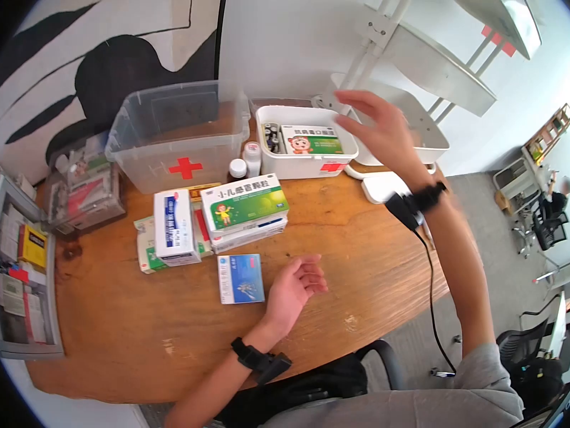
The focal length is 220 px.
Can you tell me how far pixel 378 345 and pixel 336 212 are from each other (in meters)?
0.394

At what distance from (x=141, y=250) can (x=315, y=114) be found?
0.491m

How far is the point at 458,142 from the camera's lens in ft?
4.216

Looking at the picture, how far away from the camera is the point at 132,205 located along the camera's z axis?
0.388 m

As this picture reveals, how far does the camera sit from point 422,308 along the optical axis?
43.8cm

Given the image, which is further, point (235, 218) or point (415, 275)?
point (415, 275)

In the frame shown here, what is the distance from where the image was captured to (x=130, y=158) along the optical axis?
0.380 m

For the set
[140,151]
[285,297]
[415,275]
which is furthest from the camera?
[415,275]

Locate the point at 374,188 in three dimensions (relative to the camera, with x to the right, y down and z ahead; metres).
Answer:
(0.228, -0.066, 0.525)

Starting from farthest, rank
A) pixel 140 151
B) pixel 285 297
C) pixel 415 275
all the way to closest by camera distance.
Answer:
pixel 415 275 > pixel 140 151 > pixel 285 297

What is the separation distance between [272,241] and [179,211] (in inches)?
7.84

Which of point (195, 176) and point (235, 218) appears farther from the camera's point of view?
point (195, 176)

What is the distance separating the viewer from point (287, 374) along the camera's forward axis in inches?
12.93

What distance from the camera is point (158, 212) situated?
29.8 centimetres

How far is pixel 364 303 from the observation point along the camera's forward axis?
0.418 metres

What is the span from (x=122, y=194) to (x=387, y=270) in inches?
24.47

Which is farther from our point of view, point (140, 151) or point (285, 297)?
point (140, 151)

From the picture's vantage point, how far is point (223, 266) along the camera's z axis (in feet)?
1.240

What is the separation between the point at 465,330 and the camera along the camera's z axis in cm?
22.5

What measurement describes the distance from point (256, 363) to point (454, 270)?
35.2 centimetres

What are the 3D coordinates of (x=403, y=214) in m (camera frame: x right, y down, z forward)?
(0.184, 0.002, 0.306)

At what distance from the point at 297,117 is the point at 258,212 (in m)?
0.274

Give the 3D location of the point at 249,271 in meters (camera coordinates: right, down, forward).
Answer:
(-0.065, 0.104, 0.384)
